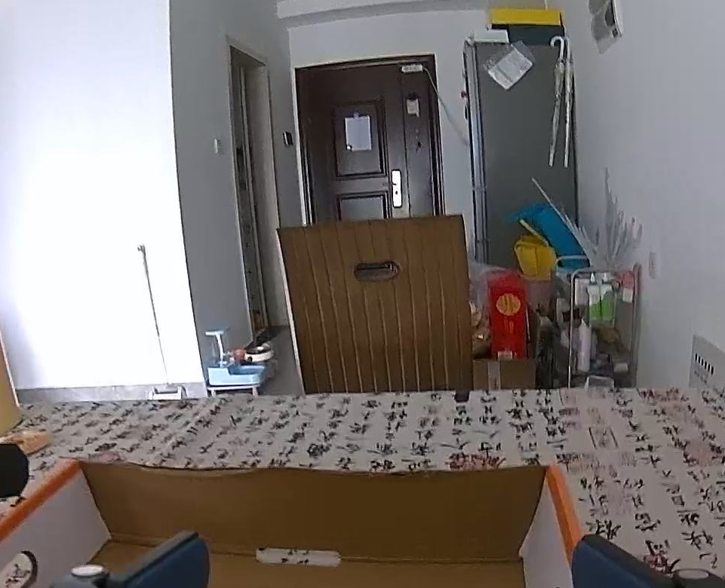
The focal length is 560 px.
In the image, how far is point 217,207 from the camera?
10.441 ft

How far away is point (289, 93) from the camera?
452.5 cm

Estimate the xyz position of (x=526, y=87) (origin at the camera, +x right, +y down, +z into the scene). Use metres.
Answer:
(0.836, -1.132, 2.767)

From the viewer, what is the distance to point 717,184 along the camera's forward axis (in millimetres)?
1180

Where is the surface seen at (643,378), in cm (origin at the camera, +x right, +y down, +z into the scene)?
(98.7, 26.6, 178.7)

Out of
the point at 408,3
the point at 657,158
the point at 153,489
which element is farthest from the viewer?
the point at 408,3

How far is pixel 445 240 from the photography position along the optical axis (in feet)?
3.896

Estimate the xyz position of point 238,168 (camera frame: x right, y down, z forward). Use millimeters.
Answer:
(-809, -841, 3576)

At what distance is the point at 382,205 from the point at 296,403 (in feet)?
13.826

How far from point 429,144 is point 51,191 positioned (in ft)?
9.742

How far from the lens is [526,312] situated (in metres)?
1.865

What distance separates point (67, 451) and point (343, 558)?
38.1 centimetres

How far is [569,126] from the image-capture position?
2.768m

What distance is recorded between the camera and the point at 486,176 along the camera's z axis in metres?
2.912

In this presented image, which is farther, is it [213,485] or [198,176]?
[198,176]

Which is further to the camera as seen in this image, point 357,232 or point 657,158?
point 657,158

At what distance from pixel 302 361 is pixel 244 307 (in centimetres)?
244.0

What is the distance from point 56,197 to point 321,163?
2445 mm

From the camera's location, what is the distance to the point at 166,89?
101.76 inches

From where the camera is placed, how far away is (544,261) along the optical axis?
8.201 feet

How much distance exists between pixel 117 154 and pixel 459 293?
7.329 ft

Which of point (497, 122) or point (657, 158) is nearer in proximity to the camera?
point (657, 158)

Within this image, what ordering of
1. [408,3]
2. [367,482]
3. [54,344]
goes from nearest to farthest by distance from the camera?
1. [367,482]
2. [54,344]
3. [408,3]
